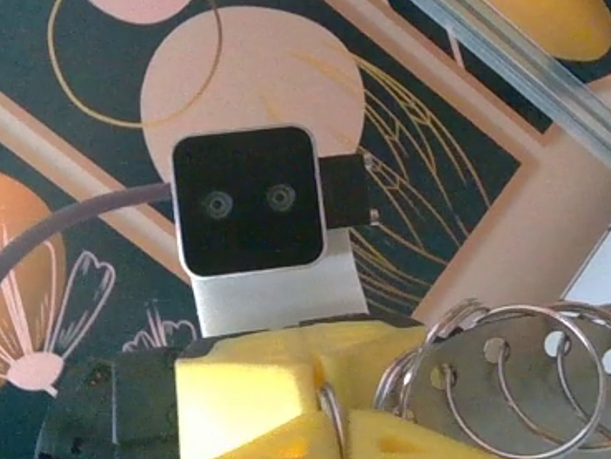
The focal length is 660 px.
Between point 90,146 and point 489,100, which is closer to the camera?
point 90,146

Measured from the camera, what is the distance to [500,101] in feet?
2.533

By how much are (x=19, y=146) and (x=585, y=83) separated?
64.1 centimetres

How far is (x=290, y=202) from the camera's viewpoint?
0.637ft

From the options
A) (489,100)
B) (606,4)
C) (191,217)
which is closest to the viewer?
(191,217)

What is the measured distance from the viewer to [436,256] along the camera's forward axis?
0.765 metres

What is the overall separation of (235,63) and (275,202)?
57.9 centimetres

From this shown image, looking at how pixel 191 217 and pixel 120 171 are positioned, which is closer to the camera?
pixel 191 217

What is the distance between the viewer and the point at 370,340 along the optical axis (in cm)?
12.6

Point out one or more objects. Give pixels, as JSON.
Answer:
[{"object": "keyring", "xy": [333, 403]}]

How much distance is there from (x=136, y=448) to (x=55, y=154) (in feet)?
1.992

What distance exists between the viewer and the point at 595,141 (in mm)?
773

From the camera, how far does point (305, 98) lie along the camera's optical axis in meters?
0.749

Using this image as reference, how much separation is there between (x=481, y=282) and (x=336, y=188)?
61.0 centimetres

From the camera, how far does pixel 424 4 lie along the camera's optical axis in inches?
29.64

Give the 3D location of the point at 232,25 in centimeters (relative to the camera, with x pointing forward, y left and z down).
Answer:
(73.8, 8.2, -23.1)

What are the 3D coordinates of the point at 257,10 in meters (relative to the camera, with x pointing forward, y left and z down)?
(0.740, 0.054, -0.250)

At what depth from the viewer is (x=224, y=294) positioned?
0.195 meters
